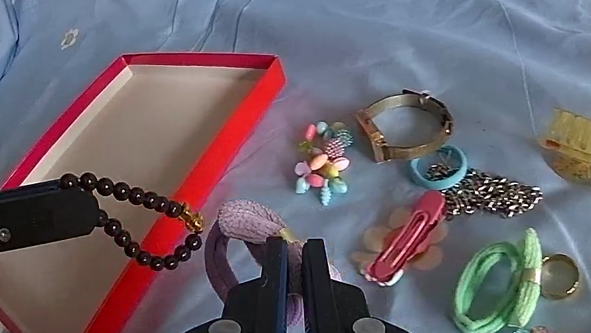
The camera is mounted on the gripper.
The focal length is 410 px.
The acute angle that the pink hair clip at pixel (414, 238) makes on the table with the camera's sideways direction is 45 deg.
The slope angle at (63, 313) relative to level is 3 deg.
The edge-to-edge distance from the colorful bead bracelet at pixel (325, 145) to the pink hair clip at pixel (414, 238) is 1.8 inches.
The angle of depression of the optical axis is 45 deg.
